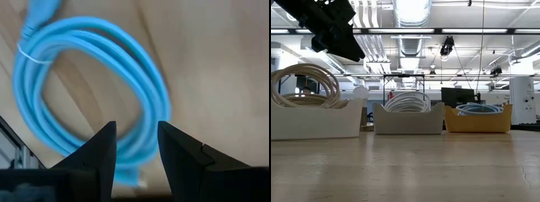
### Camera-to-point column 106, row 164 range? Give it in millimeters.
I'd say 70 mm.

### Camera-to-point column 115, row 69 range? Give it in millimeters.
I'd say 118 mm.

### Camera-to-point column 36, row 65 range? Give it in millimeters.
I'd say 132 mm.

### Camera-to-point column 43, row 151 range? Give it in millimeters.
I'd say 207 mm.

